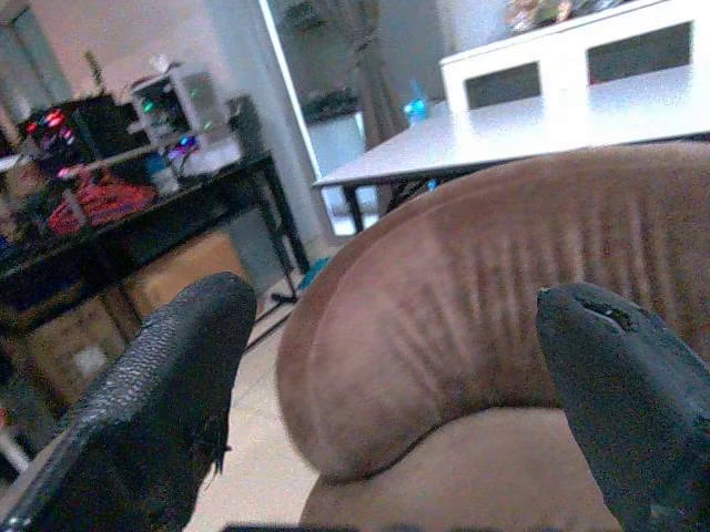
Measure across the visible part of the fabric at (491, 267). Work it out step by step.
Real size ~ 39.2 cm
Endpoints: (461, 178), (538, 406)
Apparent size = sqrt((538 - 461)**2 + (406 - 178)**2) = 241 px
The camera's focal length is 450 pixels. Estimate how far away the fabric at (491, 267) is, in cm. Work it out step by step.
Depth = focal length * real size / apparent size = 450 * 39.2 / 241 = 73.2 cm
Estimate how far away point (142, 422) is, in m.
0.06
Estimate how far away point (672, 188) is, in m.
0.59
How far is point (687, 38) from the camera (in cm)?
107.4
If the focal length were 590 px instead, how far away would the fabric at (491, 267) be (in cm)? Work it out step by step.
Depth = focal length * real size / apparent size = 590 * 39.2 / 241 = 96.0 cm
